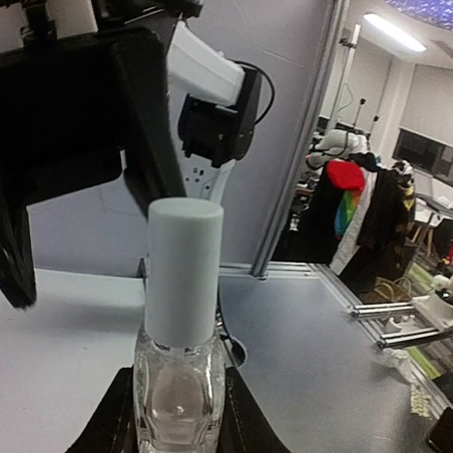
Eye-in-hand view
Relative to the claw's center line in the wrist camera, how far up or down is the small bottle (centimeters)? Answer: up 2.6 cm
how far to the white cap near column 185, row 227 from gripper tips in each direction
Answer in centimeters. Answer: right 0.1 cm, up 5.6 cm and back 0.6 cm
